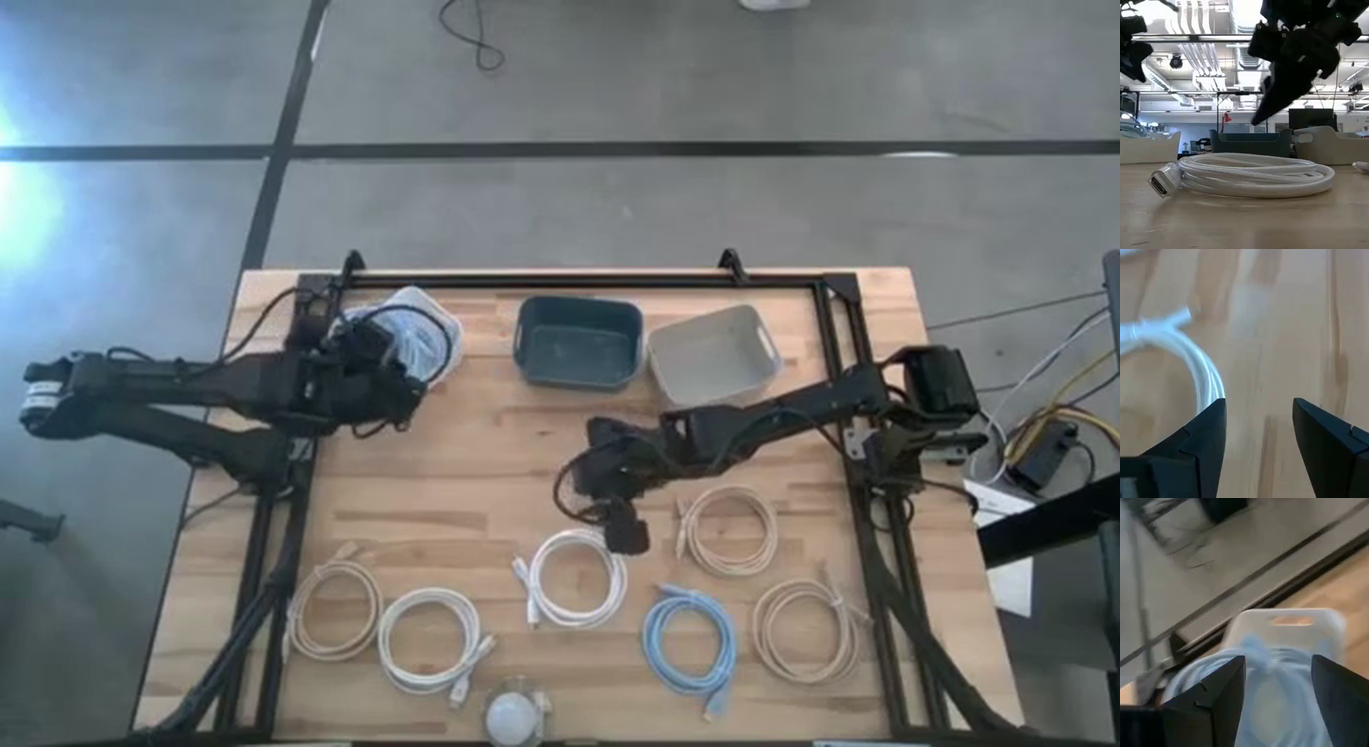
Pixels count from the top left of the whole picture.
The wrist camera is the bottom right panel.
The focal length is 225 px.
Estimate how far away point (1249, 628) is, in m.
0.297
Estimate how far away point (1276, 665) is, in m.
0.267
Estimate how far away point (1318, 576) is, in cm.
39.4
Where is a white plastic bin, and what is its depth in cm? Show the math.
Location: (1288, 633)
Edges: (1230, 624), (1344, 636)
Span in the image = √((1344 − 1230)² + (636 − 624)²) = 115 px
Actual span ≈ 14.3 cm
Depth = focal length × actual span ÷ span in the image = 225 × 14.3 ÷ 115 = 28.0 cm
